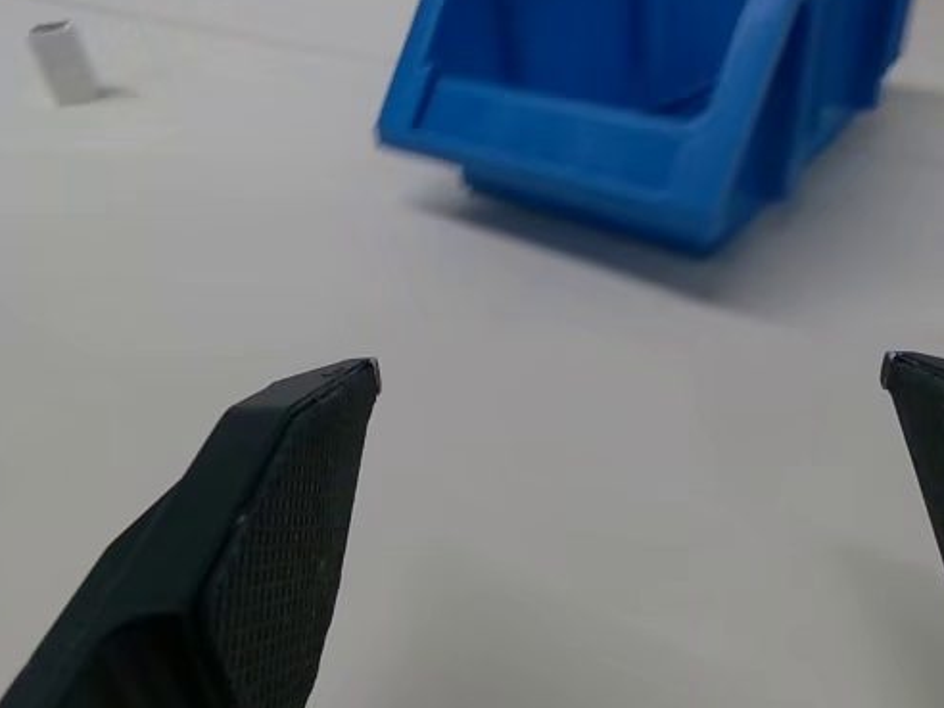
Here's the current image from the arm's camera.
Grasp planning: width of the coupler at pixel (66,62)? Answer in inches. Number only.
0.9
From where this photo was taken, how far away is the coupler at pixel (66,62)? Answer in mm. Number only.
354
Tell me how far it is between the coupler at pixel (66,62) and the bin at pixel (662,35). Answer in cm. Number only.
28.1
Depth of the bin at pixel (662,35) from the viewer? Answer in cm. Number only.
33.5
